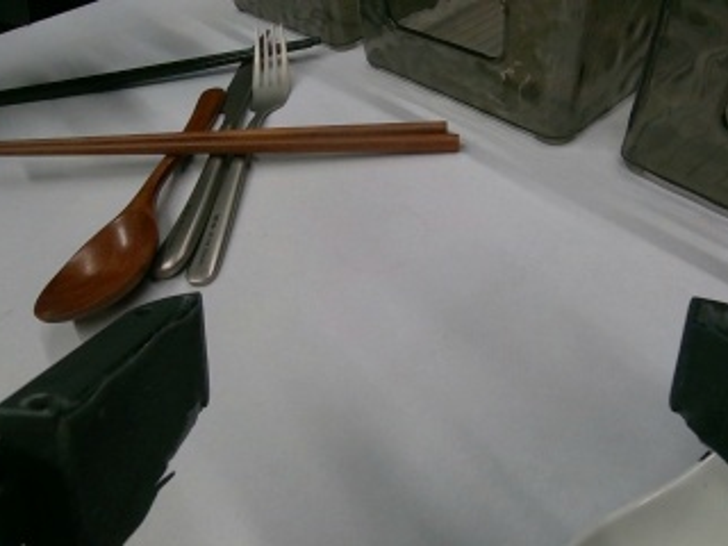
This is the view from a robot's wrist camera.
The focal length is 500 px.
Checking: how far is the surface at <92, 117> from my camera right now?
32.9 centimetres
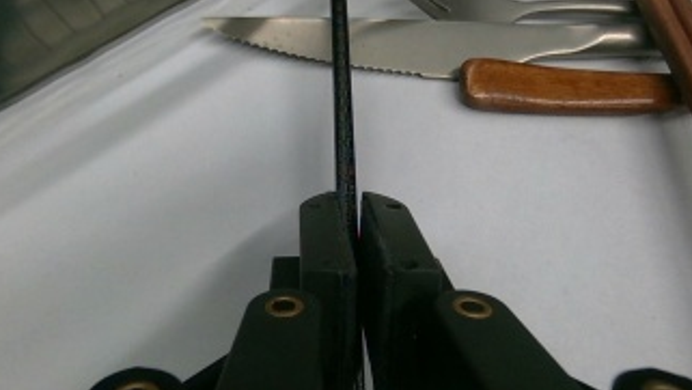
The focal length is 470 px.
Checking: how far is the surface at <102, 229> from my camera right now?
11.8 centimetres
